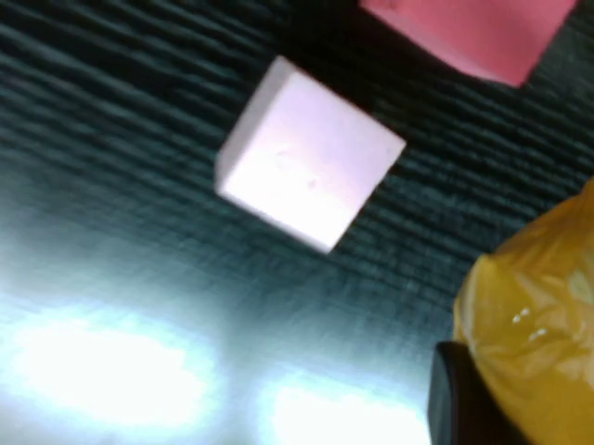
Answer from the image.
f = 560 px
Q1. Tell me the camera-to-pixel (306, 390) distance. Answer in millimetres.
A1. 233 millimetres

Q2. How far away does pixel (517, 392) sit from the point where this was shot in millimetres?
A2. 87 millimetres

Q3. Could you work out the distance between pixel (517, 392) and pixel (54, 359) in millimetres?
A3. 180 millimetres

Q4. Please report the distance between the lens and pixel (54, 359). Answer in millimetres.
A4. 214 millimetres

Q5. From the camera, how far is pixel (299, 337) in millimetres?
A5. 223 millimetres

